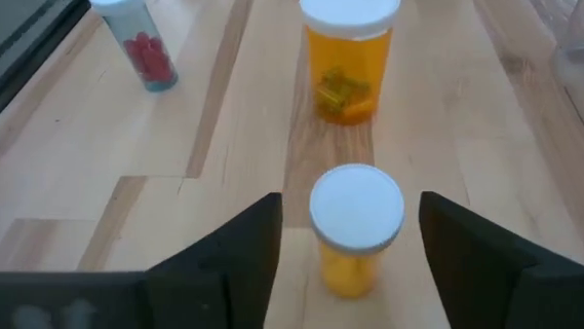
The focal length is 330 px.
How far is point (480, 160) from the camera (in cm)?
17.4
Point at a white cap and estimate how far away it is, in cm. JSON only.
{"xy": [355, 204], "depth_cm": 9.3}
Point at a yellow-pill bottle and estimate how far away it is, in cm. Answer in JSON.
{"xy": [348, 1], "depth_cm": 14.6}
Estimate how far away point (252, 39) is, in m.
0.245
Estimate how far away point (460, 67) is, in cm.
21.8
